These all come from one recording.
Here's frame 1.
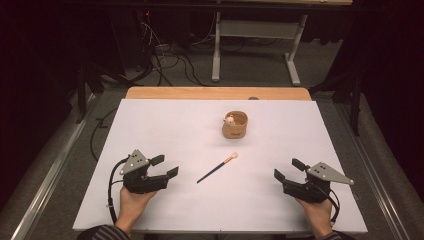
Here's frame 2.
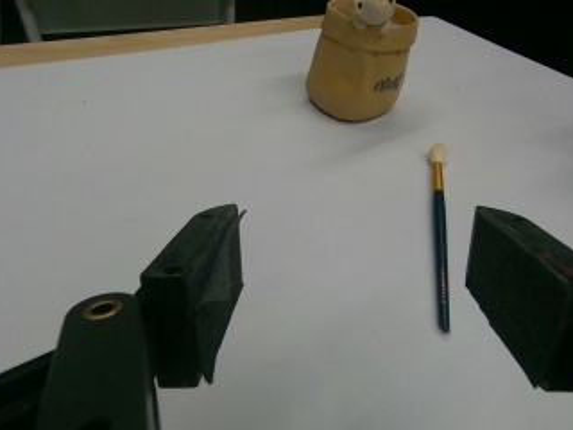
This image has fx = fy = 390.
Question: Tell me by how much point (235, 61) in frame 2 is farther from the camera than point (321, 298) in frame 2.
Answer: approximately 8in

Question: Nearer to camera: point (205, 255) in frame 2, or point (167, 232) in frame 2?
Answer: point (205, 255) in frame 2

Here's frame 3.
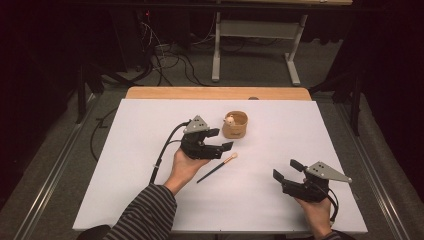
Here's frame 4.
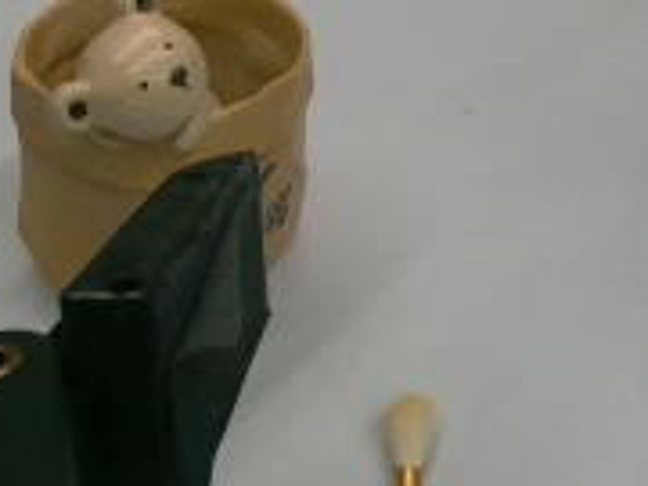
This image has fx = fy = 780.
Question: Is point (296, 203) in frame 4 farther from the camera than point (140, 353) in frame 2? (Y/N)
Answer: Y

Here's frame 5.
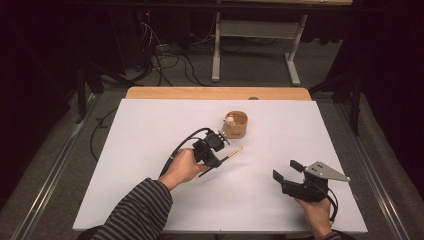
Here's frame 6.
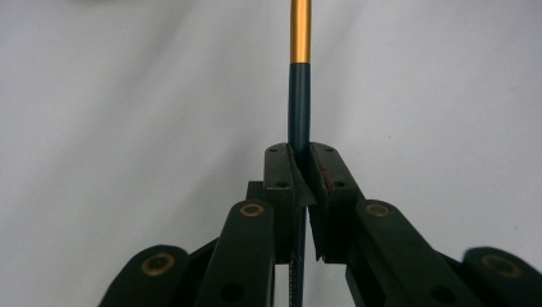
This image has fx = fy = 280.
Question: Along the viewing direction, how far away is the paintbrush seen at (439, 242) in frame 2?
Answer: approximately 9in

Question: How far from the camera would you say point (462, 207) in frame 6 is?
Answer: approximately 6in

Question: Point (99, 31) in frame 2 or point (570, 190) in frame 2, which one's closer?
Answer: point (570, 190) in frame 2

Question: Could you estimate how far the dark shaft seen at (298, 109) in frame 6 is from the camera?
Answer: approximately 3in

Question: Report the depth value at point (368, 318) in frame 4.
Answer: approximately 10in

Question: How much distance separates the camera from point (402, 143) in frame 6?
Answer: approximately 6in

